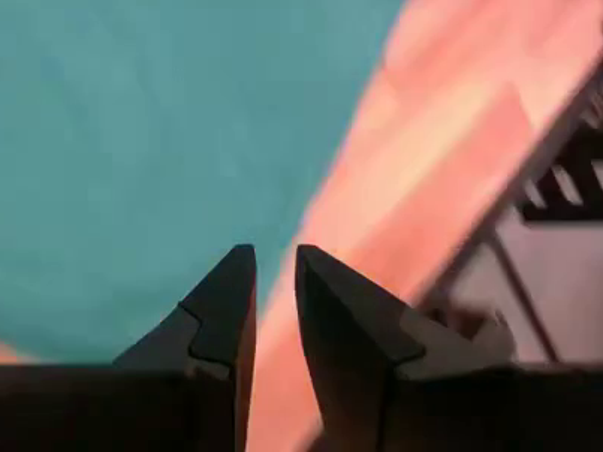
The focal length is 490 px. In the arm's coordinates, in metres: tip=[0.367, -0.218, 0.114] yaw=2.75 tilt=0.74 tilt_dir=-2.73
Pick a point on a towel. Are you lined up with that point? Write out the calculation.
Towel: pixel (54, 93)
Spot straight below the gripper: (106, 267)
Offset right in the picture ≈ -0.027 m
Offset up in the picture ≈ 0.074 m
Picture right, in the arm's axes = (cos(yaw), sin(yaw)) = (cos(2.75), sin(2.75)) = (-0.924, 0.382)
Picture up, in the arm's axes = (-sin(yaw), cos(yaw)) = (-0.382, -0.924)
Move = offset right · picture right + offset up · picture up = -0.027 · (-0.924, 0.382) + 0.074 · (-0.382, -0.924) = (-0.003, -0.079) m
Goal = tip + move = (0.367, -0.218) + (-0.003, -0.079) = (0.364, -0.297) m
Distance to move = √((-0.003)² + (-0.079)²) = 0.079 m
Lined up (within 0.02 m)? 0.079 ≥ 0.02, so no
